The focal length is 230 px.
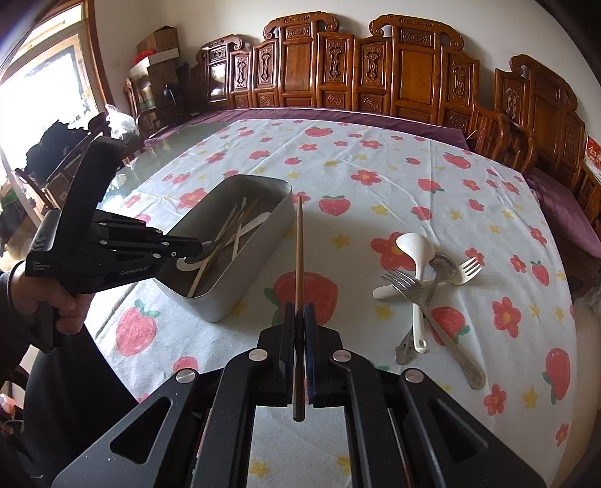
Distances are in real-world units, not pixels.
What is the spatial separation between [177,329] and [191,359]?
4.5 cm

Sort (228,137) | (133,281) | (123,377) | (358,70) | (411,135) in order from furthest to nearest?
(358,70) → (228,137) → (411,135) → (123,377) → (133,281)

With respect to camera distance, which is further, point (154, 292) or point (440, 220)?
point (440, 220)

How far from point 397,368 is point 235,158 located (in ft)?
1.746

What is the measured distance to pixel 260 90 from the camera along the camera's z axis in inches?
50.04

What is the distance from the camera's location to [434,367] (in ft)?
0.592

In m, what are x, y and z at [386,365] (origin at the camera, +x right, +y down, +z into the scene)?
(0.084, 0.107, 0.192)

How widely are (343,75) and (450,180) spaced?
3.458 ft

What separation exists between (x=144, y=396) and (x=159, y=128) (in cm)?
190.6

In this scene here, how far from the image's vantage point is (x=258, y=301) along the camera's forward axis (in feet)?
0.835

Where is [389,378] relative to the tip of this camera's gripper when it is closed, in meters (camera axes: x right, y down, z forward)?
(0.031, 0.009, -0.059)

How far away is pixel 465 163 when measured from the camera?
436 mm

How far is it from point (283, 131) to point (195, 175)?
0.940 ft

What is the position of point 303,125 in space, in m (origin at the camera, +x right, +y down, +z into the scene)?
(0.014, -0.387, 0.628)

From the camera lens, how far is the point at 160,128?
1.388m

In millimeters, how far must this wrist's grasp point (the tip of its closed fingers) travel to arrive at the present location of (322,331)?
32

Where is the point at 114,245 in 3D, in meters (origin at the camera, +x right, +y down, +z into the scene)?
(-0.148, -0.006, 0.142)

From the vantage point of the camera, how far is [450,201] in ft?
1.121

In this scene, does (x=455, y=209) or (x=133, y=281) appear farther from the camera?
(x=455, y=209)

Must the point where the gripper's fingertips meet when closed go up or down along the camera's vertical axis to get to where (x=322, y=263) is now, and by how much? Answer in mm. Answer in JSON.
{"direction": "up", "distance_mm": 24}

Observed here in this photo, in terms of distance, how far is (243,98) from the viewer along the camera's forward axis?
4.446ft

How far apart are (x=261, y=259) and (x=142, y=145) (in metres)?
1.829

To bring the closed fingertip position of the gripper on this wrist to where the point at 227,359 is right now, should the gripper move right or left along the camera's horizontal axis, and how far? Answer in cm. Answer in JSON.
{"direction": "left", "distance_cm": 7.4}

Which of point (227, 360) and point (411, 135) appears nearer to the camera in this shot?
point (227, 360)

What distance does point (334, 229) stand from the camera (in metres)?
0.317

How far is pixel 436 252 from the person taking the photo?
0.881 feet

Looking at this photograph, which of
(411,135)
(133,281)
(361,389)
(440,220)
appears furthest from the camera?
(411,135)
